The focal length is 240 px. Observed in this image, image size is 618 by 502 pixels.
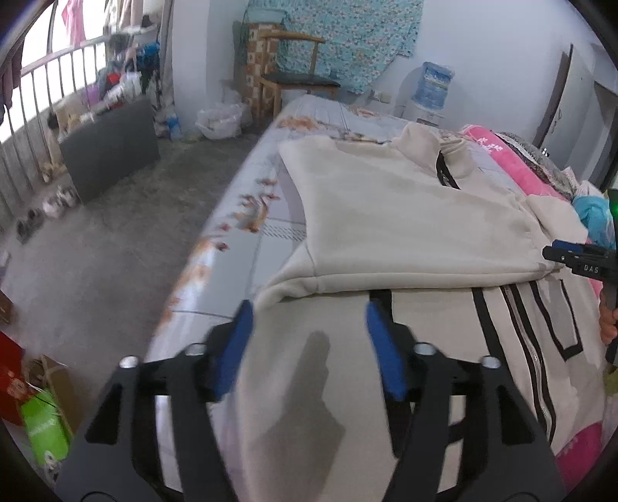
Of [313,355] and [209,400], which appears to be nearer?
[209,400]

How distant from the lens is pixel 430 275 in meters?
0.170

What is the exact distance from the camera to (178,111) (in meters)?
1.297

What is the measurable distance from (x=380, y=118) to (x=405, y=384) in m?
0.621

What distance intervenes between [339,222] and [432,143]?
26.7 cm

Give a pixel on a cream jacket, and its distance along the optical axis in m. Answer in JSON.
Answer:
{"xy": [406, 216], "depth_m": 0.229}

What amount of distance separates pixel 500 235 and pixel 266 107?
176.8 centimetres

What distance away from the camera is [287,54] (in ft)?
4.708

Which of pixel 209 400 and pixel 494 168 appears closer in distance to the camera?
pixel 209 400

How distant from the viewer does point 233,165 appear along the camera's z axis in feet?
3.823

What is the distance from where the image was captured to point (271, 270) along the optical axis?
17.4 centimetres

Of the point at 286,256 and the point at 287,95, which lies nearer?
the point at 286,256

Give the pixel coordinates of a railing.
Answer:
(50, 89)

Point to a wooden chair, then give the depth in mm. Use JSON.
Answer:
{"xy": [297, 81], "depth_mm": 1106}

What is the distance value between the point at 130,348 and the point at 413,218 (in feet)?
2.541

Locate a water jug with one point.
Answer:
[435, 86]

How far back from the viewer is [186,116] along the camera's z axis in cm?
131.7

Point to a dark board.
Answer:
(111,147)

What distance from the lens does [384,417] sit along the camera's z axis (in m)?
0.111

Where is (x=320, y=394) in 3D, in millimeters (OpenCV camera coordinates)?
(5, 84, 118)

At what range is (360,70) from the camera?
59.39 inches

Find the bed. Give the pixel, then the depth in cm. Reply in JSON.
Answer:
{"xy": [247, 216], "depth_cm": 21.1}

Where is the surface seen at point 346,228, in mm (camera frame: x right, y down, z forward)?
(28, -15, 185)
